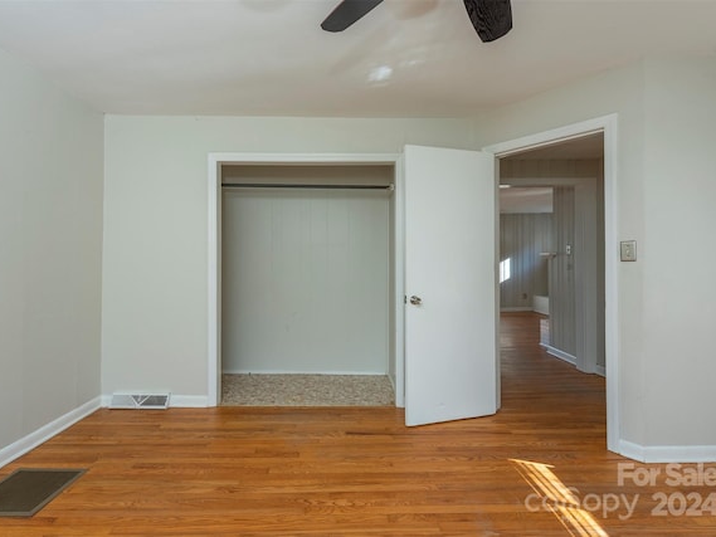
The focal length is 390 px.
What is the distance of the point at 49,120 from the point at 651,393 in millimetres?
4203

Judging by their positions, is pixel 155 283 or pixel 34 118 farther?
pixel 155 283

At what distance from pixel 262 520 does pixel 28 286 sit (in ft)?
6.61

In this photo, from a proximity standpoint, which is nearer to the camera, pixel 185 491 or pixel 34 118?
pixel 185 491

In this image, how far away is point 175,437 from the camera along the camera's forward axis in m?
2.62

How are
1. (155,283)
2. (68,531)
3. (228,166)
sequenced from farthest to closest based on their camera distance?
1. (228,166)
2. (155,283)
3. (68,531)

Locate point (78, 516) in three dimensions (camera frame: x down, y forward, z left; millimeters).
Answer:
(1138, 1763, 1284)

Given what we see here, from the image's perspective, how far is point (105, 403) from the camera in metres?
3.17

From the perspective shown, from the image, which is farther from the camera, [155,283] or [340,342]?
[340,342]

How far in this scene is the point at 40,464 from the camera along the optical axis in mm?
2213

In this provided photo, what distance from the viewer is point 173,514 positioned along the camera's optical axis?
5.88 feet

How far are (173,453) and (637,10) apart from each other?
11.4 ft

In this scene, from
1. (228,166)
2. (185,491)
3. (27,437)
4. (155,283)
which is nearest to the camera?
(185,491)

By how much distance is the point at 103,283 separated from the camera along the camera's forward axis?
10.4ft

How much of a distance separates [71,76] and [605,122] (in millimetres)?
3468

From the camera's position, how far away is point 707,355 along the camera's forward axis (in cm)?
241

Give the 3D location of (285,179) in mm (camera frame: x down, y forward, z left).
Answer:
(-946, 4143, 778)

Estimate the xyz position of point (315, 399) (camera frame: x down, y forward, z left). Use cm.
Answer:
(114, 342, 38)

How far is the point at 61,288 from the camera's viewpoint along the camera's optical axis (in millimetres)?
2669

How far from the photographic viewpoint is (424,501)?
194 cm

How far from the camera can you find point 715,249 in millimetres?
2405

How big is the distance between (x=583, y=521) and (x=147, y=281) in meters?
3.25

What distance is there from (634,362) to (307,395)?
2450mm
